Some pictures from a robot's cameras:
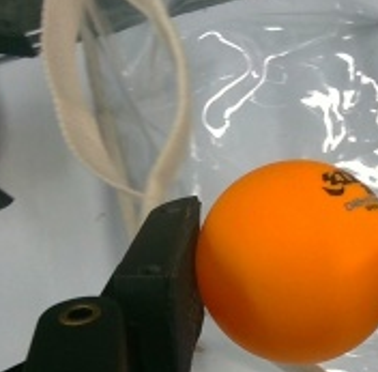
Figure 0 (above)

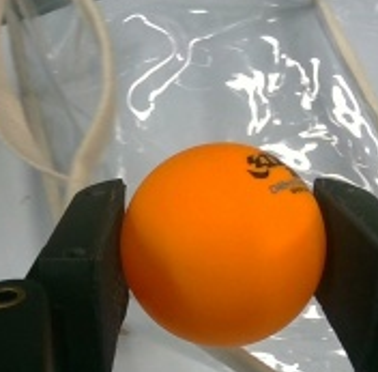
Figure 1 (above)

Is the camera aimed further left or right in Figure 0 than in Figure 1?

Left

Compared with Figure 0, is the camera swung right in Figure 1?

Yes

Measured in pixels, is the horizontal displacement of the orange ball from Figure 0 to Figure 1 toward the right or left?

Left

